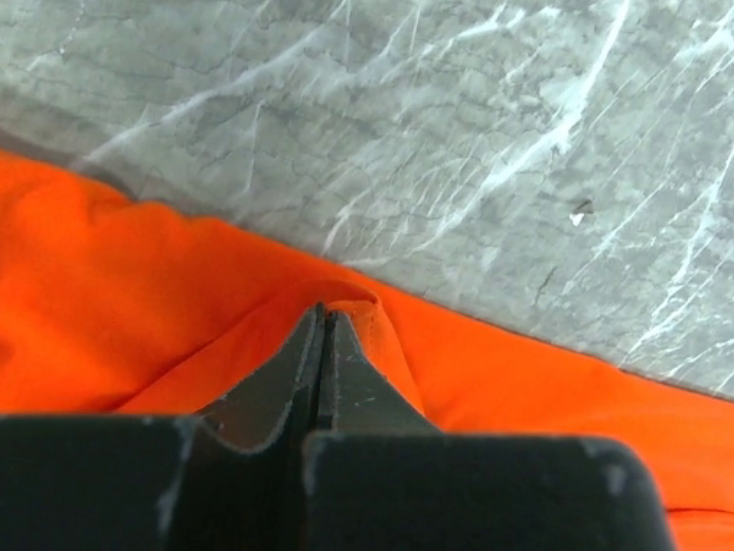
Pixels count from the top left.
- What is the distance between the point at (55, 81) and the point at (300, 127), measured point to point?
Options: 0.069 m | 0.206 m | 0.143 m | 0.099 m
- 0.069 m
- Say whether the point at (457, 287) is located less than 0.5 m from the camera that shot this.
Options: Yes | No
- Yes
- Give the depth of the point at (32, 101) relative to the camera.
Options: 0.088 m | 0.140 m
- 0.140 m
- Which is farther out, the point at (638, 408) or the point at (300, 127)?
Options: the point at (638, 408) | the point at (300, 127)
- the point at (638, 408)
